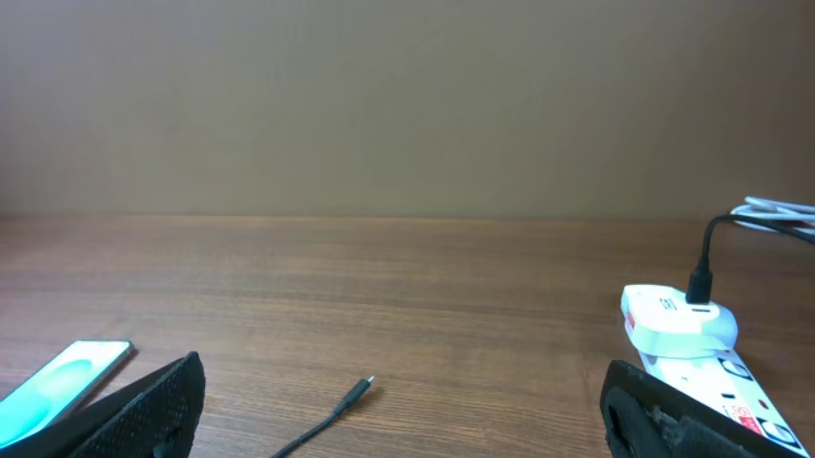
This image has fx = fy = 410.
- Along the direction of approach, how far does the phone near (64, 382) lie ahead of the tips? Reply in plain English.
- 19.6 centimeters forward.
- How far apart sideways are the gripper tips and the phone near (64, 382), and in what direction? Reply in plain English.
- 29.8 centimeters to the left, approximately.
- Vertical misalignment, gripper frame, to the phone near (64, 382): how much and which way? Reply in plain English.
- 20.1 centimeters down in the tool frame.
